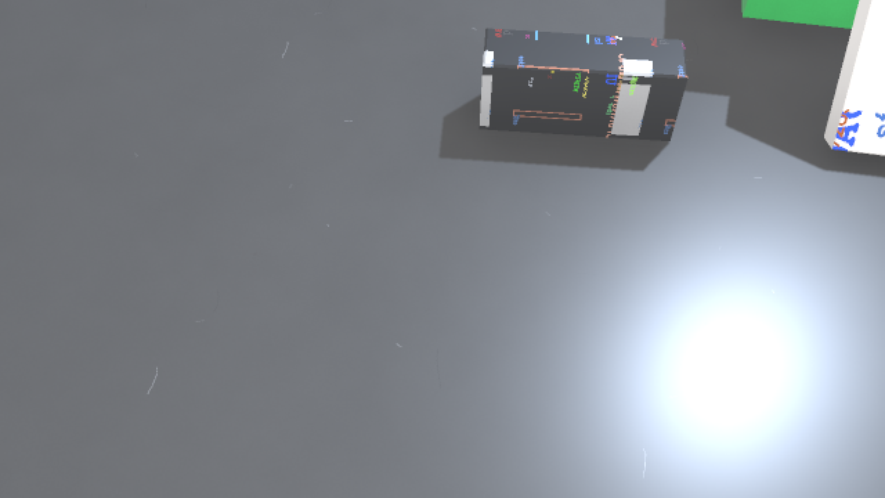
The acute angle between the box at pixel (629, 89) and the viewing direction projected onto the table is 86 deg.
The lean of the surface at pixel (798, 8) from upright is 0 deg.
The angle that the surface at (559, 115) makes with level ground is 90 deg.
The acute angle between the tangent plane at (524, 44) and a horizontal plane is 0 deg.
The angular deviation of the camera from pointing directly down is 36 deg.
